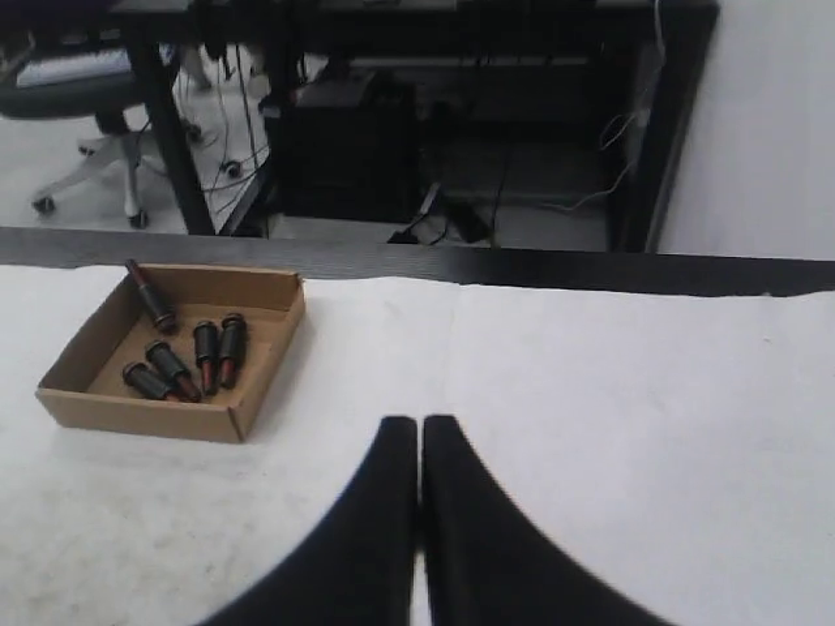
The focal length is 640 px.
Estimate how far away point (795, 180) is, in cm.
80.4
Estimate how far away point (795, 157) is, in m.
0.807
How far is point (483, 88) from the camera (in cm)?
247.5
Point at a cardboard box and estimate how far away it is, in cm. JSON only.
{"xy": [82, 390], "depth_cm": 50.1}
